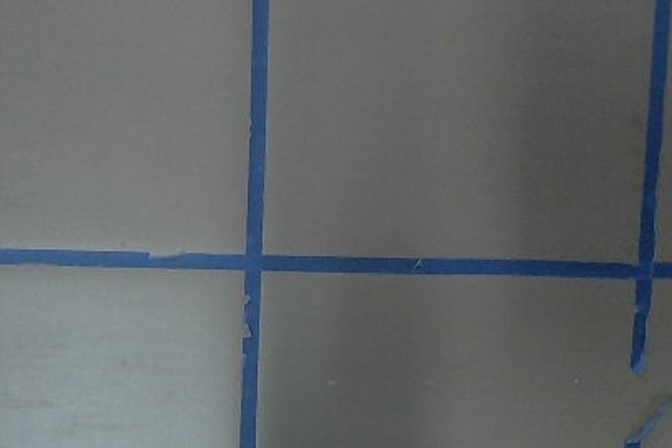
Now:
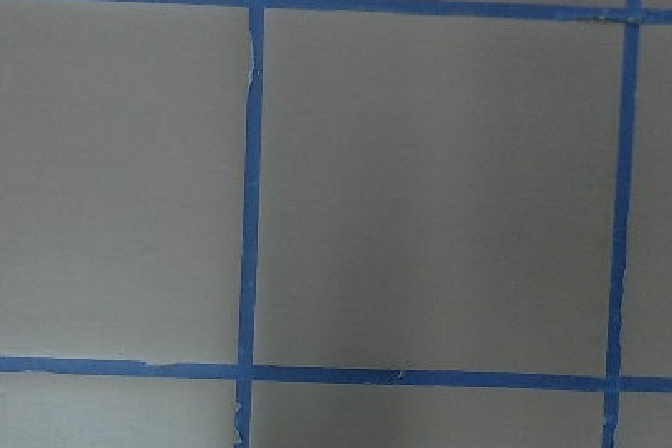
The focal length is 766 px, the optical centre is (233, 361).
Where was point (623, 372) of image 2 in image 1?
[657, 259]
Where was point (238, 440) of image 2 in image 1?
[248, 333]
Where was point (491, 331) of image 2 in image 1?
[516, 215]
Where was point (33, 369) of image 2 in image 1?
[32, 260]
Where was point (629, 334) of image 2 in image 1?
[664, 217]
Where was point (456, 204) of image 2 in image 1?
[480, 77]
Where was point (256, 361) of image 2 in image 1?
[266, 250]
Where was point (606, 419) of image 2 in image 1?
[638, 308]
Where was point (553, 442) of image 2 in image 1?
[581, 333]
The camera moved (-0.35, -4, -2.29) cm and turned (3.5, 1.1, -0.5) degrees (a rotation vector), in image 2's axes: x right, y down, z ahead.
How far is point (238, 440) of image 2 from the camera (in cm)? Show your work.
Match in image 1: (248, 333)
Lens distortion: small
With the camera's turn undone = (248, 333) rotated by (-3.5, -1.1, 0.5) degrees = (233, 380)
Parallax in y = 380 - 440 = -60 px
Pixels from centre = 380 - 361 = 19 px
Depth = (focal length * move down - pixels from centre * move ahead) / parallax = (766 * (-4) - 19 * (-2.29)) / (-60) = (-3064 - (-43.51)) / (-60) = -3020.49 / (-60) = 50.3 cm
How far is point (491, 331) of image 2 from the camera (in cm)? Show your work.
Match in image 1: (516, 215)
Lens distortion: small
With the camera's turn undone = (516, 215) rotated by (-3.5, -1.1, 0.5) degrees = (498, 266)
Parallax in y = 266 - 331 = -65 px
Pixels from centre = 266 - 361 = -95 px
Depth = (focal length * move down - pixels from centre * move ahead) / parallax = (766 * (-4) - (-95) * (-2.29)) / (-65) = (-3064 - 217.55) / (-65) = -3281.55 / (-65) = 50.5 cm
